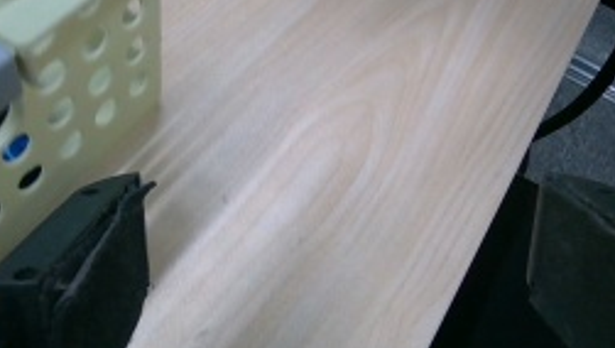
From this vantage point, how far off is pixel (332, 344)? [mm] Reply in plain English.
The range from the camera to pixel (332, 344) is 161 millimeters.

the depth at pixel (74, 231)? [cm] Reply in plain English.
The distance between the lens and pixel (74, 231) is 7.5 centimeters.

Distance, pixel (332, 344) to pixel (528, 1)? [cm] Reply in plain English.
A straight line from pixel (332, 344) to pixel (528, 1) would be 20.3 centimeters long.

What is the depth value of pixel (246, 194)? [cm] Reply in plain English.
Looking through the camera, pixel (246, 194) is about 18.3 centimeters away.

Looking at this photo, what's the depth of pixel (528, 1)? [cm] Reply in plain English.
Pixel (528, 1) lies at roughly 26.7 centimeters from the camera.

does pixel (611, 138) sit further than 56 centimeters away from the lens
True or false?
True

